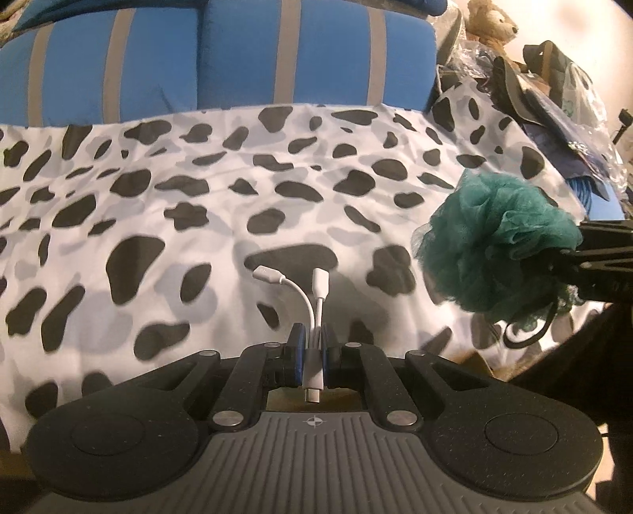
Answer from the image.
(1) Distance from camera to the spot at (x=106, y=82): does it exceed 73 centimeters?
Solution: no
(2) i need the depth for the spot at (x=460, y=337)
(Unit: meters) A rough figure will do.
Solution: roughly 0.33 meters
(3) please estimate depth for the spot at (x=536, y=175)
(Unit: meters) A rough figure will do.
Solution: roughly 0.49 meters
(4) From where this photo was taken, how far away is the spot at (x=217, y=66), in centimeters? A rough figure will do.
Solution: roughly 51 centimeters
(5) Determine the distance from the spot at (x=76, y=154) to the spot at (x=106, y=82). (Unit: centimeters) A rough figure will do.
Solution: roughly 17 centimeters
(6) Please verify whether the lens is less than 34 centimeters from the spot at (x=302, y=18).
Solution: no
